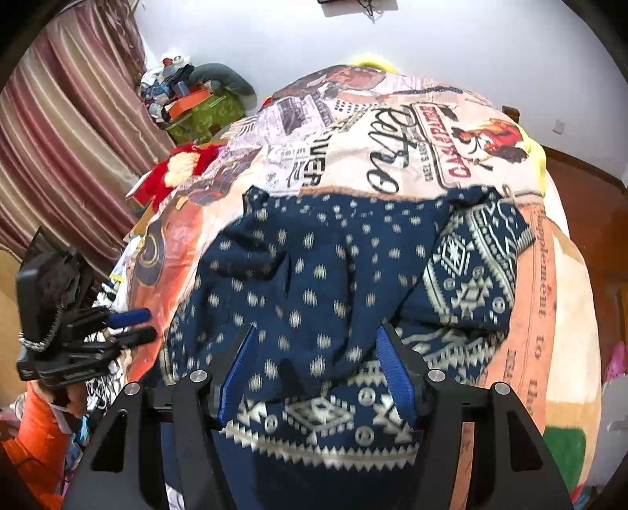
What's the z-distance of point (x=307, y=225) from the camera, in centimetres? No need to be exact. Maybe 22 cm.
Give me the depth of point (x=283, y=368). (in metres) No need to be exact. Estimated at 0.16 m.
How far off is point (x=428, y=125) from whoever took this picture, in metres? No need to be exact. Roughly 0.37 m.
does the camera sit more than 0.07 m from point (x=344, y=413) Yes
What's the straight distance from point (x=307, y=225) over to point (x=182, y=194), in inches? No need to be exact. roughly 17 in
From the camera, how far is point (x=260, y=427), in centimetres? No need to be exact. The camera is 14 cm from point (x=260, y=427).
